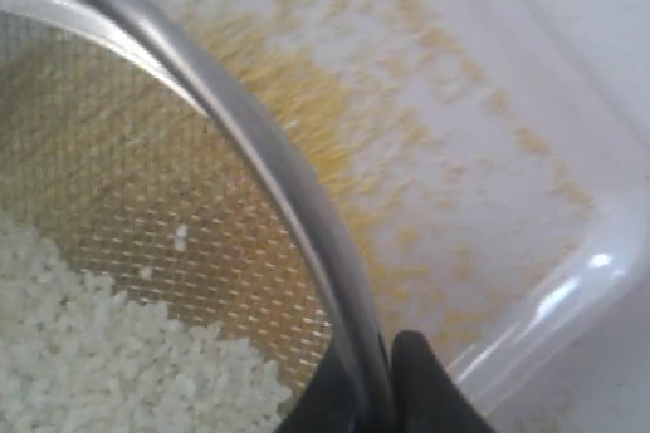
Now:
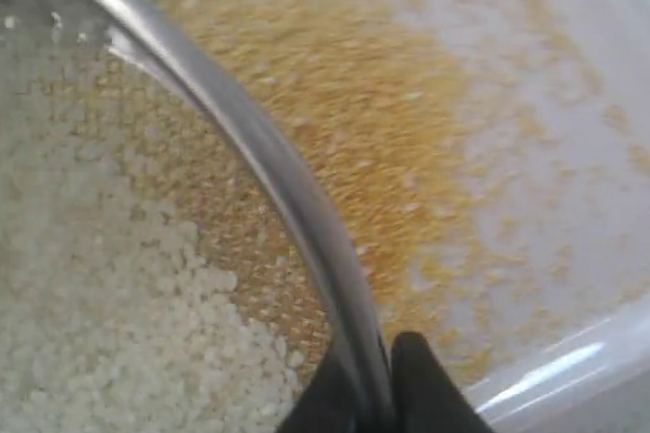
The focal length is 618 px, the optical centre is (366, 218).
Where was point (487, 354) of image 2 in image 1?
hidden
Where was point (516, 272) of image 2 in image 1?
[425, 281]
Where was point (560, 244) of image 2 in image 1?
[460, 243]
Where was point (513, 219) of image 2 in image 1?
[409, 229]
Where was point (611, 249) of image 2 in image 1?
[510, 237]
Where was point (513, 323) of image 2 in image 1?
[434, 331]
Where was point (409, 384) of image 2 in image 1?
on the gripper
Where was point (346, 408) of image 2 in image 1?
on the gripper
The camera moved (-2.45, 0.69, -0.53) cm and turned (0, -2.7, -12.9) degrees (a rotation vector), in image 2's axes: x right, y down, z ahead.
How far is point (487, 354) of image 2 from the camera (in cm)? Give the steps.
Match in image 1: hidden, so can't triangulate
Depth ≈ 19.8 cm
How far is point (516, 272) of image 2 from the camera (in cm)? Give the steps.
Match in image 1: (425, 281)
Lens distortion: small
Without the rotation = (425, 281) rotated by (0, 2.7, 12.9) degrees = (439, 296)
Shift in x = 439 - 516 = -77 px
Pixels from centre = 439 - 366 = 73 px
Depth = (focal length * move right - pixels from centre * move ahead) / shift = (618 * (-2.45) - 73 * (-0.53)) / (-77) = (-1514.1 - (-38.69)) / (-77) = -1475.41 / (-77) = 19.2 cm
